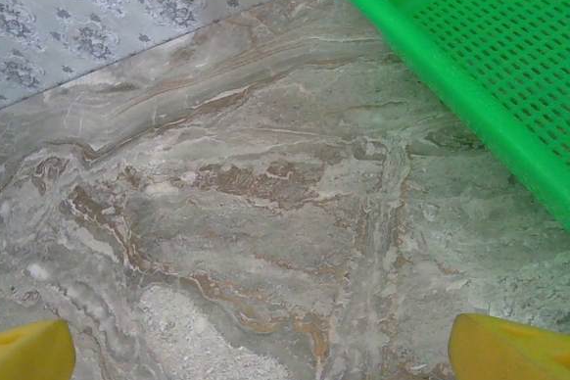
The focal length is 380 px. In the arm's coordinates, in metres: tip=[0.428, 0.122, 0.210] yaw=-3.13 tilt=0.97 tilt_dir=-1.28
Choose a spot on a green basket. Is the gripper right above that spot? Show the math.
Green basket: at (477, 24)
Where the gripper would land: (369, 366)
Error right in the picture ≈ 0.124 m
Error up in the picture ≈ 0.249 m
Picture right, in the arm's axes = (cos(yaw), sin(yaw)) = (cos(-3.13), sin(-3.13)) = (-1.000, -0.012)
Picture up, in the arm's axes = (-sin(yaw), cos(yaw)) = (0.012, -1.000)
Move = error right * picture right + error up * picture up = 0.124 * (-1.000, -0.012) + 0.249 * (0.012, -1.000) = (-0.121, -0.250) m
Goal = tip + move = (0.428, 0.122) + (-0.121, -0.250) = (0.307, -0.128) m
Length of the move = sqrt((-0.121)^2 + (-0.250)^2) = 0.278 m
Lined up (within 0.02 m)? 0.278 >= 0.02, so no
